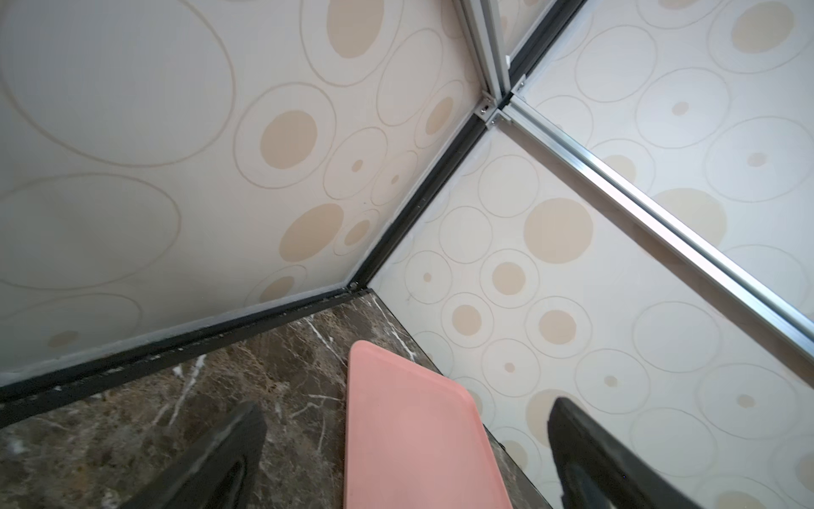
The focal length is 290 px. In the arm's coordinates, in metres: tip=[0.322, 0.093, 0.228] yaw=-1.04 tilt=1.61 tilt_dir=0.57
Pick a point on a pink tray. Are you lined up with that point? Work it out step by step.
Pink tray: at (419, 458)
Where the gripper would land, going straight down: below the picture
Gap right in the picture: about 0.210 m
Gap up in the picture: about 0.178 m
Picture right, in the arm's axes = (cos(yaw), sin(yaw)) = (cos(-1.04), sin(-1.04)) = (0.506, -0.862)
Picture up, in the arm's axes = (-sin(yaw), cos(yaw)) = (0.862, 0.506)
Move = gap right * picture right + gap up * picture up = 0.210 * (0.506, -0.862) + 0.178 * (0.862, 0.506) = (0.260, -0.091) m
Target = tip + move = (0.322, 0.093) + (0.260, -0.091) = (0.582, 0.002) m
Distance to move = sqrt(0.260^2 + (-0.091)^2) = 0.275 m
Lined up (within 0.02 m)? 0.275 >= 0.02, so no
